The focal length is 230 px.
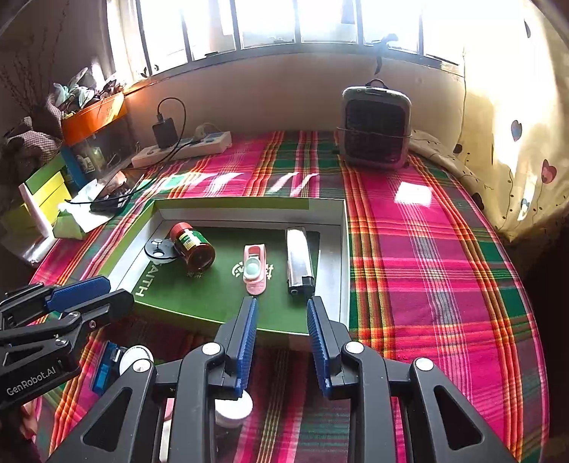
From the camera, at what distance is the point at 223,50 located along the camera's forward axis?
17.37 inches

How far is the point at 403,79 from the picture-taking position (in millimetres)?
393

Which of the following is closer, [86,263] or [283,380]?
[283,380]

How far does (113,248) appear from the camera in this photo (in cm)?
27.0

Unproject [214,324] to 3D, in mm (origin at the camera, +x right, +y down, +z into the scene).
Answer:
(-49, 64, 149)

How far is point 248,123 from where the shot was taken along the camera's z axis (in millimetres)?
540

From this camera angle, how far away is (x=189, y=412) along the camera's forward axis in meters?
0.045

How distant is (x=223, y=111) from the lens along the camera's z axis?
1.730ft

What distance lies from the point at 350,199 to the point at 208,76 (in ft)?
1.551

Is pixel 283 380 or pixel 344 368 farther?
pixel 283 380

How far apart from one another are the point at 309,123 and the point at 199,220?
37.6 cm

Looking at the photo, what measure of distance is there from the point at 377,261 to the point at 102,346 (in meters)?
0.294

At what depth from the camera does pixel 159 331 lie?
0.175m

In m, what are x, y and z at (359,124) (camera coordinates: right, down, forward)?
(0.117, -0.168, 0.325)

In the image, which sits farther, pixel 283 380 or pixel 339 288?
pixel 339 288

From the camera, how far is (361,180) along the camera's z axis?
13.14 inches

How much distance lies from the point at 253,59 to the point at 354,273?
0.512 metres

